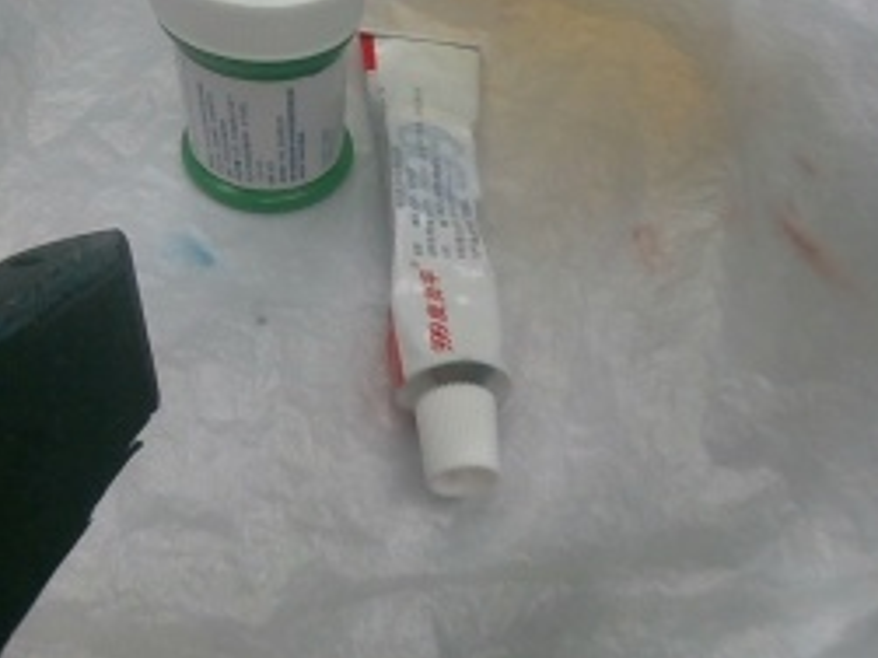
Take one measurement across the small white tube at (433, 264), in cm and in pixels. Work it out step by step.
Physical size ≈ 2.0 cm
Endpoints: (395, 268), (489, 259)
Size in the image = √((489 − 395)² + (268 − 259)²) = 94 px
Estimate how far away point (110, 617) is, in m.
0.121
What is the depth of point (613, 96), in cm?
21.7
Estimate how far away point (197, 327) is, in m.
0.152
